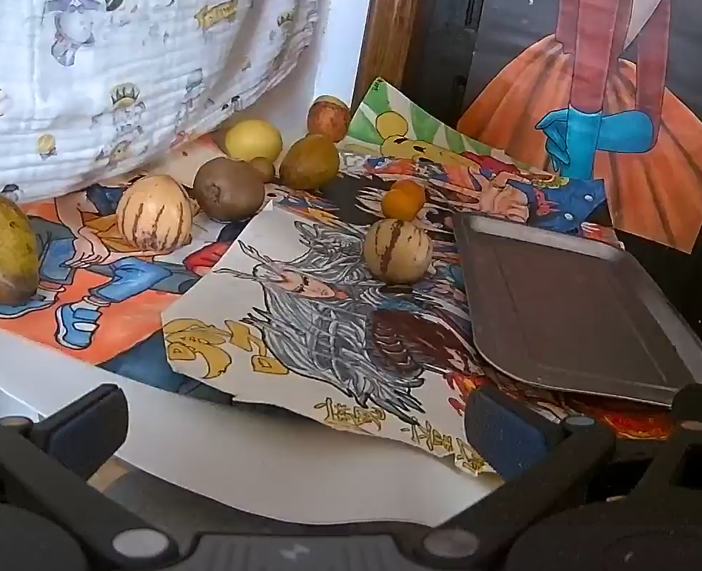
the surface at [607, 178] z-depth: 100.0 centimetres
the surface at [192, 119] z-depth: 46.8 centimetres
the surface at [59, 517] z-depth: 6.0 centimetres
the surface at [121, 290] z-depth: 29.0 centimetres
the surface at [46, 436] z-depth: 9.0 centimetres
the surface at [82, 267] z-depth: 29.7 centimetres
